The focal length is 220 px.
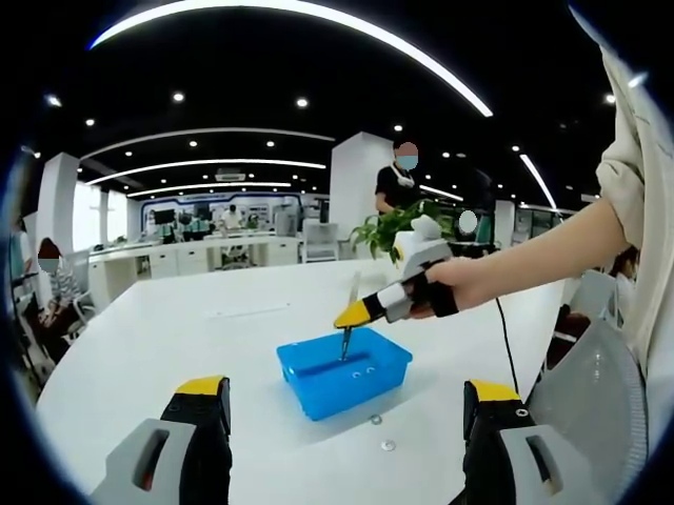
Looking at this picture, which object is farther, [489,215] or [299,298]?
[489,215]

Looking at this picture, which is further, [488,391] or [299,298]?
[299,298]

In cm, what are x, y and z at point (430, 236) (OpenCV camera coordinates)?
(11.0, -5.3, 28.8)

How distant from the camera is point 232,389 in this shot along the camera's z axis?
0.266m

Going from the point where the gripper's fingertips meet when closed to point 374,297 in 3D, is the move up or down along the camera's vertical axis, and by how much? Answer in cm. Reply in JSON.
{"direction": "up", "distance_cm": 3.0}

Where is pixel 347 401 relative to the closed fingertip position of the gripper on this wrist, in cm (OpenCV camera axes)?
(-0.7, 10.3, 13.5)

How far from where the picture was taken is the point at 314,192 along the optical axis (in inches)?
210.54

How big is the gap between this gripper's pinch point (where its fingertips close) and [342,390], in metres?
0.150

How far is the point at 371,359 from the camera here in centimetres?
37.4

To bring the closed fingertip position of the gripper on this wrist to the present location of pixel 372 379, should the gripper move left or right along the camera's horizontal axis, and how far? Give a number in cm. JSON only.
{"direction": "right", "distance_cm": 2.6}

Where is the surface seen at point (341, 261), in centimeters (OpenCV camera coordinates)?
(-4.7, -7.8, 132.6)

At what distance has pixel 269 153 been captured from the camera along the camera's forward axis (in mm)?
4356

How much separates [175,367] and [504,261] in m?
0.533

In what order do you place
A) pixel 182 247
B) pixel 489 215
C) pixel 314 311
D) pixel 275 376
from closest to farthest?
pixel 275 376, pixel 314 311, pixel 489 215, pixel 182 247

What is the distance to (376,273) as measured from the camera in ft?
3.491

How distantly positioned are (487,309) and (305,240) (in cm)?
267.6

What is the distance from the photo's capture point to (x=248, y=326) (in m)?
0.472

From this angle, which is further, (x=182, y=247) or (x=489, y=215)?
(x=182, y=247)

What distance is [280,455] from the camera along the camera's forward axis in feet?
0.572

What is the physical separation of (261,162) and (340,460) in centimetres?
558.7

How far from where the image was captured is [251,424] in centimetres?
21.1

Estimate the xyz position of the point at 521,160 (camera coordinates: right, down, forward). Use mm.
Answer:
(3360, -2232, 2936)

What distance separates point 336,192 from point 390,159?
1123 millimetres

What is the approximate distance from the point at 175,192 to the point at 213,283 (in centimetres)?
573.0

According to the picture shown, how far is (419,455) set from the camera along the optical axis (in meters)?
0.178

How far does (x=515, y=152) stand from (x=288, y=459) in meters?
4.676

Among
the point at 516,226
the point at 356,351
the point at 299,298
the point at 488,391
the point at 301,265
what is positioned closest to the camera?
the point at 488,391
